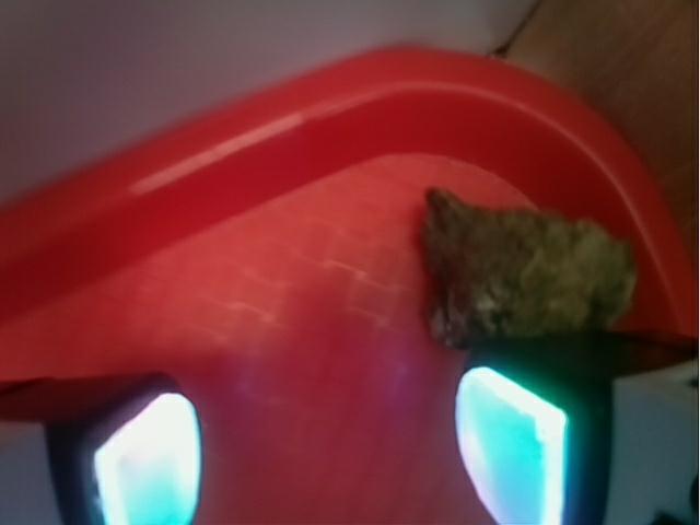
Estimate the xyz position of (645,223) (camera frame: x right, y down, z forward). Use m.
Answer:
(0.066, -0.009, 0.070)

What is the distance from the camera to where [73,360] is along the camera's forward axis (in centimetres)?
7.7

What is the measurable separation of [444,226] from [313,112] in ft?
0.12

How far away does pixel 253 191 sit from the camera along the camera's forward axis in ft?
0.26

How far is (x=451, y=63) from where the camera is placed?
0.249 feet

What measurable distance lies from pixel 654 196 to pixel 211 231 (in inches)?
3.84

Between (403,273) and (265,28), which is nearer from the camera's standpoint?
(265,28)

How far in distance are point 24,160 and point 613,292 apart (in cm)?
11.0

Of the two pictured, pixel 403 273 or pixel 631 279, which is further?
pixel 403 273

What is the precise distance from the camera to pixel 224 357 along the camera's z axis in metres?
0.08

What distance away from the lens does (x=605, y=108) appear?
7.6cm

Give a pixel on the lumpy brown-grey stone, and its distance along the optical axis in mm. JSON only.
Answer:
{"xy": [526, 268], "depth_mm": 59}

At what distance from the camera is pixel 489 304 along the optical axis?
60 mm

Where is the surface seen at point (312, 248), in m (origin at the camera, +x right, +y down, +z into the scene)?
(-0.005, -0.004, 0.083)

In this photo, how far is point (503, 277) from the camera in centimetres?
6.0

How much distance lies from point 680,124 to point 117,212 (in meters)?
0.11

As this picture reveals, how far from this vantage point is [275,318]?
0.08 metres
